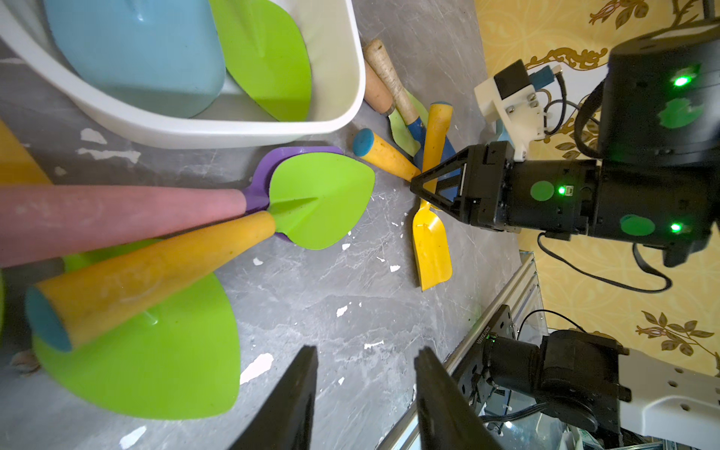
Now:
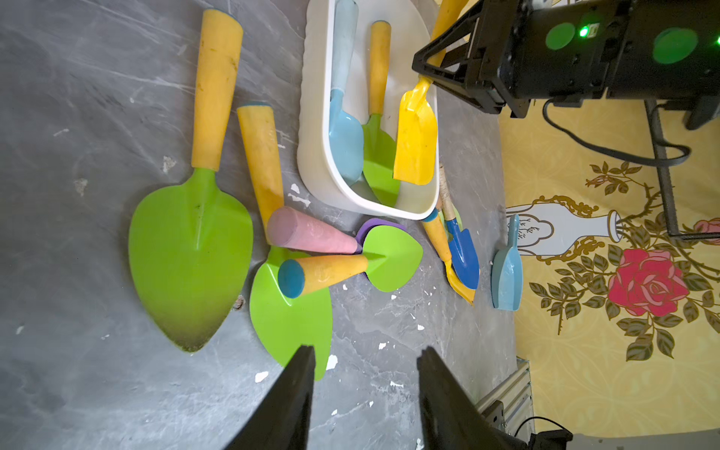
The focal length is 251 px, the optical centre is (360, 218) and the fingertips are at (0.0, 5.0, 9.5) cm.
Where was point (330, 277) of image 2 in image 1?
[165, 280]
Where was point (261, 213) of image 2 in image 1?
out of view
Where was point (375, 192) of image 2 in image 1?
[264, 106]
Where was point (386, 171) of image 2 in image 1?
[278, 67]
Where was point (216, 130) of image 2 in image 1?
out of view
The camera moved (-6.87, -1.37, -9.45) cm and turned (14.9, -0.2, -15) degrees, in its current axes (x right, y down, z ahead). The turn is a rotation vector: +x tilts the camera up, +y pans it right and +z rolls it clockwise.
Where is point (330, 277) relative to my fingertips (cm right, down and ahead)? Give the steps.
Match in image 1: (165, 280)
Lens distortion: small
Corrected for the turn = (165, 280) rotated by (-14.9, 0.2, 15) degrees = (133, 295)
Parallax in x = 133 - 330 = -197 px
Pixels from centre = 133 - 360 = -227 px
Depth = (focal length * move right - pixels from centre * move ahead) / parallax = (251 * (-6.87) - (-227) * (-9.45)) / (-197) = (-1724.37 - 2145.15) / (-197) = -3869.52 / (-197) = 19.6 cm
Right of the camera ≈ -2.3 cm
Down from the camera ≈ 4.3 cm
Offset = (right, down, depth) - fingertips = (-2.3, 4.3, 19.6) - (0.0, 5.0, 9.5) = (-2.3, -0.7, 10.1) cm
Between the fingers? no
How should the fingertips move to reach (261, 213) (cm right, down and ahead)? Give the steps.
Match in image 1: out of view, so can't triangulate
Depth by eye ≈ 20.0 cm
Right of the camera = (x - centre x) * depth / focal length = (261 - 360) * 20.0 / 251 = -7.9 cm
Down from the camera = (y - centre y) * depth / focal length = (213 - 218) * 20.0 / 251 = -0.4 cm
Offset = (right, down, depth) - fingertips = (-7.9, -0.4, 20.0) - (0.0, 5.0, 9.5) = (-7.9, -5.4, 10.5) cm
Between the fingers? no
